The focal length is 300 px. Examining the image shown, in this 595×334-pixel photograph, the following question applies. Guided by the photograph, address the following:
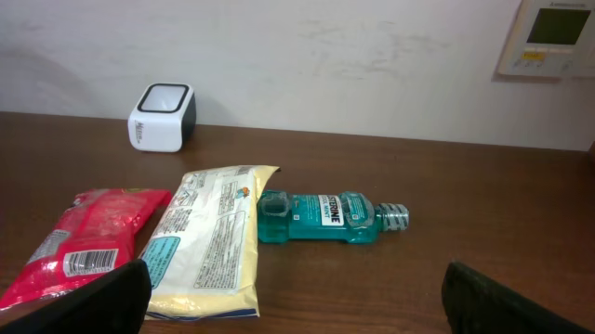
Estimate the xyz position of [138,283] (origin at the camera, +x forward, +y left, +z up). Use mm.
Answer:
(88, 46, -35)

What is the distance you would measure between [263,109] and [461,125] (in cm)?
40.1

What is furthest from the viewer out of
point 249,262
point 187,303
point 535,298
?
point 535,298

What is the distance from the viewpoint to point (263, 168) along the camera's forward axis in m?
0.382

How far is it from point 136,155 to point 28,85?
0.348 metres

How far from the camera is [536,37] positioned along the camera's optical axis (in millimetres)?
512

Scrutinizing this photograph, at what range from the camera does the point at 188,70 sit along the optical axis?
586mm

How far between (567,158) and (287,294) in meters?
0.628

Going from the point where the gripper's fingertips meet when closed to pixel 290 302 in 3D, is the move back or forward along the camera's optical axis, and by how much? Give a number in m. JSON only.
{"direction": "forward", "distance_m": 0.181}

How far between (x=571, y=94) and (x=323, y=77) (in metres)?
0.465

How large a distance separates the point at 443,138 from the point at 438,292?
40.9cm

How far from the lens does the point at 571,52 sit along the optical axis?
1.706ft

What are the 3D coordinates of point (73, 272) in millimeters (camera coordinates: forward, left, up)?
(261, 193, -93)

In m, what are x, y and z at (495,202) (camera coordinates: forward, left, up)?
(0.434, -0.291, -0.054)

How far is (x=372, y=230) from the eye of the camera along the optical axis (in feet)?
1.090

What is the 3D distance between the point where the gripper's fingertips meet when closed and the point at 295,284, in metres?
0.215

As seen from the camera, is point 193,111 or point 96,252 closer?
point 96,252

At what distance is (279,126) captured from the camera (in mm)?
632

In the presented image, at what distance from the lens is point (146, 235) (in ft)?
1.118

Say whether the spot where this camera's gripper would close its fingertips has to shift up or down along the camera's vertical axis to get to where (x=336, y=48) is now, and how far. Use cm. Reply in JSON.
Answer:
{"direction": "up", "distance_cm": 24.9}

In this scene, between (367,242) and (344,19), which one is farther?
(344,19)

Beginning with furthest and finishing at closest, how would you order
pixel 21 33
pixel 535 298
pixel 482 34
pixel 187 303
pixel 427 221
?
pixel 21 33, pixel 482 34, pixel 427 221, pixel 535 298, pixel 187 303

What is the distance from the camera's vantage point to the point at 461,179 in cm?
48.9

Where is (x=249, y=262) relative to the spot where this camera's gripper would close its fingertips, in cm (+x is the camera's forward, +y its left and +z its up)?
(17.2, 4.0, -5.1)

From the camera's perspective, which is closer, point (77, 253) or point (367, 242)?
point (77, 253)

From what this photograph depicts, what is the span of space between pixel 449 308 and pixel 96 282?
9.9 cm

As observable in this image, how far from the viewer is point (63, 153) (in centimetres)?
50.2
